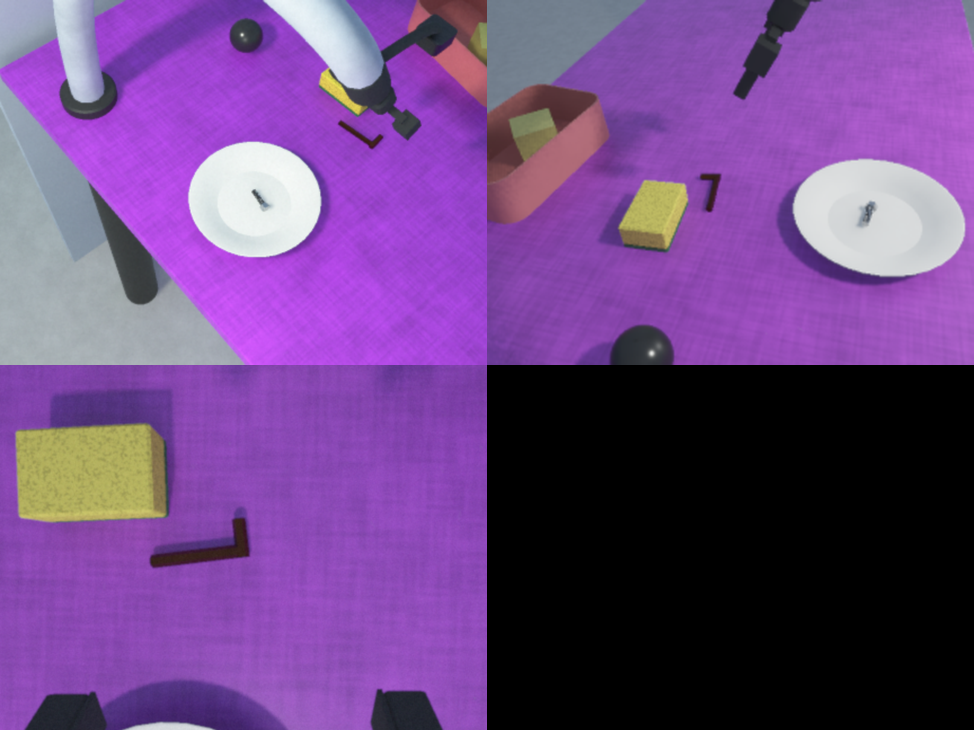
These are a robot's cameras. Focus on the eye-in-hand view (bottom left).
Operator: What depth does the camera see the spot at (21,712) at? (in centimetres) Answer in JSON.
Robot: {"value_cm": 27.6}
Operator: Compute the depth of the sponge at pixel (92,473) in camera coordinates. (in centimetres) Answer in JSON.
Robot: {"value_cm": 23.8}
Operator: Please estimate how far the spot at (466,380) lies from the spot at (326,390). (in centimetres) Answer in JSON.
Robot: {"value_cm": 9.8}
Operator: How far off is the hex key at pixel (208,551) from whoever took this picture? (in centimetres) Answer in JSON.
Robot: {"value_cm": 25.5}
